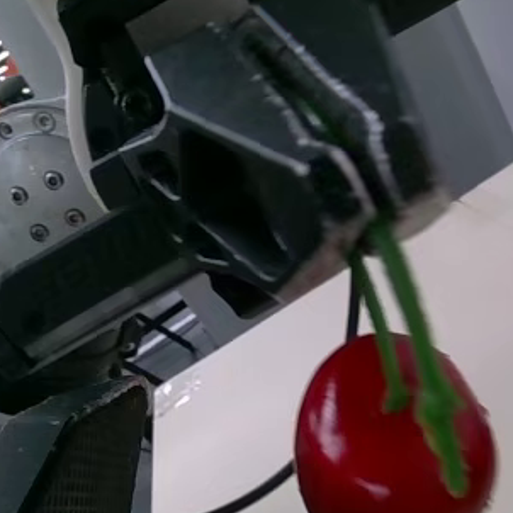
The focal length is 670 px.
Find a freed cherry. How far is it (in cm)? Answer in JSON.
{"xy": [379, 501], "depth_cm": 8.1}
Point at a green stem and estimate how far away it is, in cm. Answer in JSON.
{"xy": [391, 367], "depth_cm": 7.9}
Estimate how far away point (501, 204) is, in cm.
65.0
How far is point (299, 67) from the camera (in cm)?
7.2
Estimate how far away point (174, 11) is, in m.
0.11
